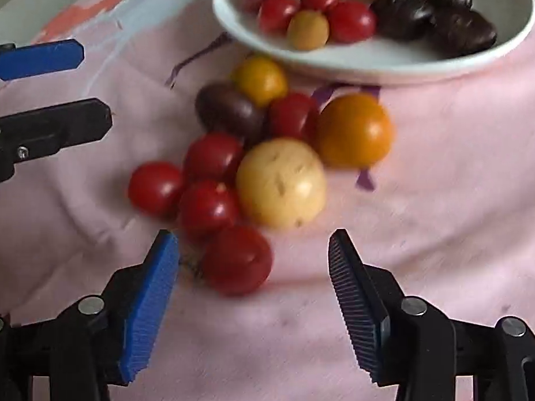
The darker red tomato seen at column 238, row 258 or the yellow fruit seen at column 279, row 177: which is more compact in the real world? the darker red tomato
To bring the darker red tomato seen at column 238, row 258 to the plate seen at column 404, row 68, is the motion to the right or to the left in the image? right
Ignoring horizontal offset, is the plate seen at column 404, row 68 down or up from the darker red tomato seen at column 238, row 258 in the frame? up
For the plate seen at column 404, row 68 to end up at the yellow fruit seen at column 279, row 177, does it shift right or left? left
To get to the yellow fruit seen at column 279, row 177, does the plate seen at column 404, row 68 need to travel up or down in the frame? down
